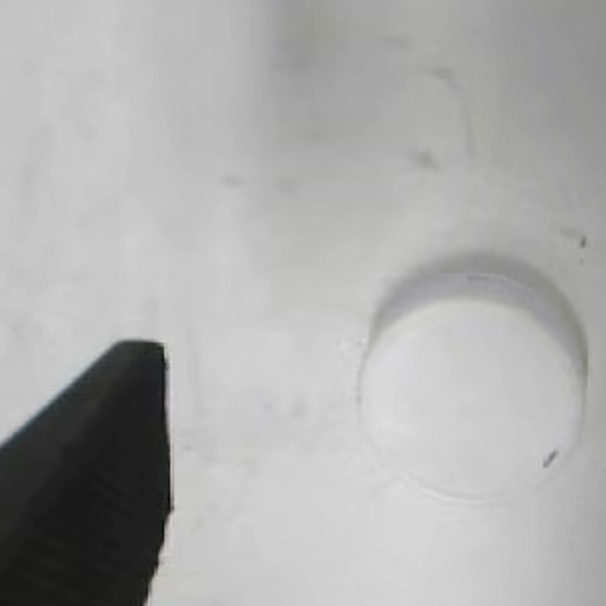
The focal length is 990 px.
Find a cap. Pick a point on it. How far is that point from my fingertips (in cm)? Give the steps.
Where the fingertips would meet: pixel (396, 412), depth ≈ 12.1 cm
Cap: pixel (471, 377), depth ≈ 17.9 cm
Ahead = object depth - fingertip depth = 17.9 - 12.1 = 5.8 cm
Right of the fingertips ≈ 1.3 cm
Down from the fingertips ≈ 0.6 cm
Straight-line distance = sqrt(ahead^2 + right^2 + down^2) = sqrt(5.8^2 + 1.3^2 + 0.6^2) = 6.0 cm
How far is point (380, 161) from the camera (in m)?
0.175
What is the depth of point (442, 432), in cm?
18.2
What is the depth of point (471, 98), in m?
0.170
